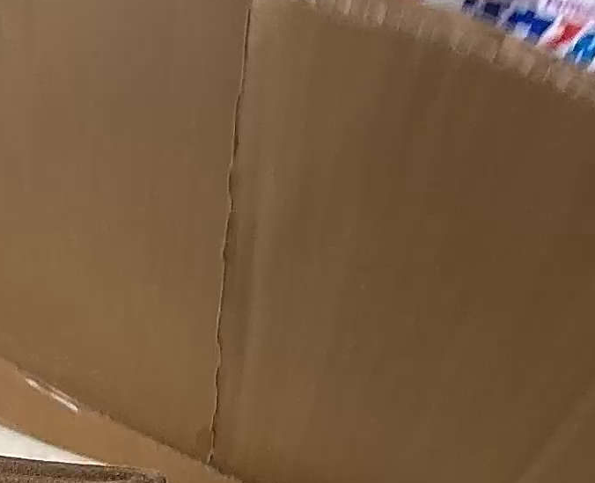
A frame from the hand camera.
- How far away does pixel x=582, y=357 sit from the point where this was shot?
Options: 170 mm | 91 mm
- 170 mm
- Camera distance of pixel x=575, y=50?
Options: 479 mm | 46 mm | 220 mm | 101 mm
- 220 mm
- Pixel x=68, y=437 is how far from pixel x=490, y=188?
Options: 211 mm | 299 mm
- 211 mm
